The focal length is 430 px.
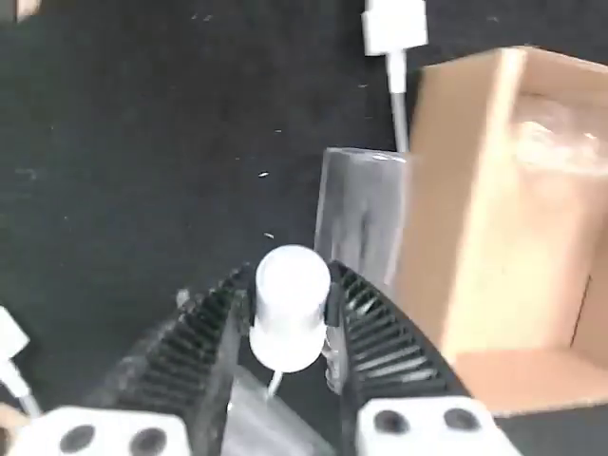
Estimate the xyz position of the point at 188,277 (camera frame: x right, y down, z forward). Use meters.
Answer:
(-0.049, 0.024, 0.192)

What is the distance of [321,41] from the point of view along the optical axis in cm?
18.9

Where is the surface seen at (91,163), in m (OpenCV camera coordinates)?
(-0.081, -0.024, 0.172)

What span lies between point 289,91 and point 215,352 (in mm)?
127

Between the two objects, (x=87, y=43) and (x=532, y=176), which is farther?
(x=532, y=176)

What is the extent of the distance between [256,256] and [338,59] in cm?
9.7

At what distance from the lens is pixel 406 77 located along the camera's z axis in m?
0.205

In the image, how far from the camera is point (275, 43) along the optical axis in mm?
183

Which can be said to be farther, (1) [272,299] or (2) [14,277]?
(2) [14,277]

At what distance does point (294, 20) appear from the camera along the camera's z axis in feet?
0.602

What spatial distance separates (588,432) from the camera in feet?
0.980

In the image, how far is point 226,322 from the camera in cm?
10.9

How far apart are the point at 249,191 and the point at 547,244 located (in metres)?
0.178

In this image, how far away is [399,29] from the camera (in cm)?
17.8

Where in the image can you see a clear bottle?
(361, 218)

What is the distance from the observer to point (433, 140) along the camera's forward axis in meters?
0.187

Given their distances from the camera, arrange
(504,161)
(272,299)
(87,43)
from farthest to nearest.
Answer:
(504,161) > (87,43) > (272,299)

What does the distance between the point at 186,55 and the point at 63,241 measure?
90 millimetres
